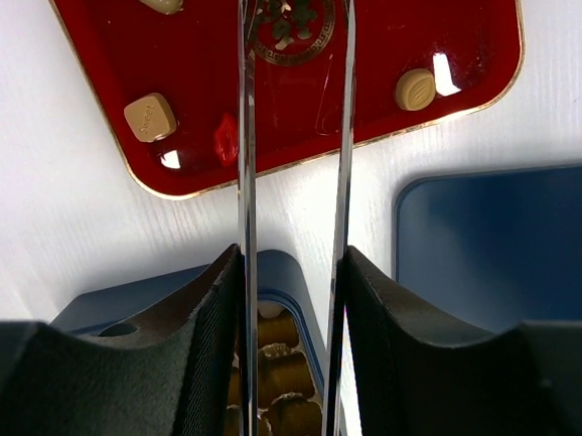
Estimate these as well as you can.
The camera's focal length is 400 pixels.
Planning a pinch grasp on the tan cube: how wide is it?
2.7 cm
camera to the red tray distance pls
22.9 cm
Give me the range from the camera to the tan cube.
23.5 cm
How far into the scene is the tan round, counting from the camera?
22.7 cm
